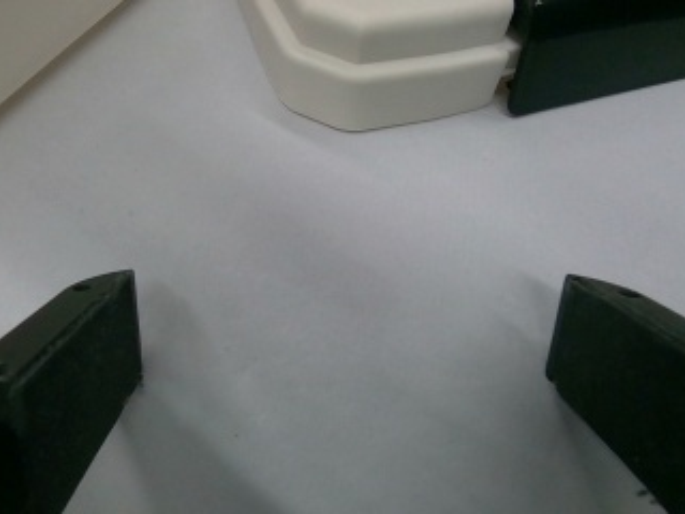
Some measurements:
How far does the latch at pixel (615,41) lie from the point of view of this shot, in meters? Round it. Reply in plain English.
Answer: From where the picture was taken, the latch at pixel (615,41) is about 0.13 m away.
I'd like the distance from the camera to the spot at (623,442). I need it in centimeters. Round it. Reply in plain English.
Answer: The spot at (623,442) lies at roughly 8 cm from the camera.
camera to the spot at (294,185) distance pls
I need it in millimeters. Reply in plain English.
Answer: Looking through the camera, the spot at (294,185) is about 119 mm away.
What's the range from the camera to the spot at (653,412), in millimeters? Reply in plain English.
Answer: The camera sees the spot at (653,412) at a depth of 70 mm.
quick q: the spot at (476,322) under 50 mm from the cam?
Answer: No
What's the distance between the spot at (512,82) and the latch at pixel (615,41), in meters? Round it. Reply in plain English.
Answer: In the real scene, the spot at (512,82) and the latch at pixel (615,41) are separated by 0.03 m, point to point.
